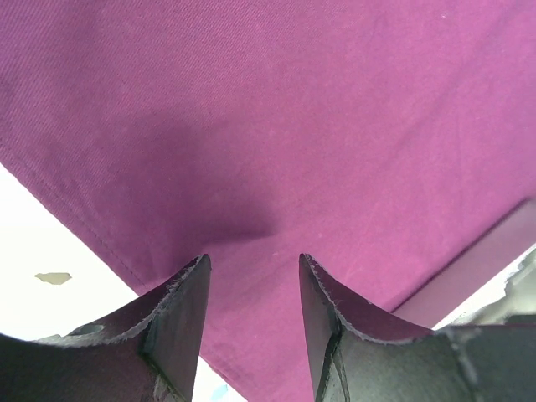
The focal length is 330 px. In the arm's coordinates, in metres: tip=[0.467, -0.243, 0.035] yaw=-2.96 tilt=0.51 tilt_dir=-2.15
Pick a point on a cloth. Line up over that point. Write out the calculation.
Cloth: pixel (254, 133)
Where the gripper would land: (245, 241)
Error right in the image ≈ 0.005 m
Error up in the image ≈ 0.053 m
Image right, in the arm's axes = (cos(yaw), sin(yaw)) = (cos(-2.96), sin(-2.96)) = (-0.984, -0.181)
Image up, in the arm's axes = (-sin(yaw), cos(yaw)) = (0.181, -0.984)
Move = error right * image right + error up * image up = 0.005 * (-0.984, -0.181) + 0.053 * (0.181, -0.984) = (0.005, -0.053) m
Goal = tip + move = (0.467, -0.243) + (0.005, -0.053) = (0.472, -0.296) m
Distance to move = sqrt(0.005^2 + (-0.053)^2) = 0.053 m
Lined up before the move (within 0.02 m)? 0.053 >= 0.02, so no
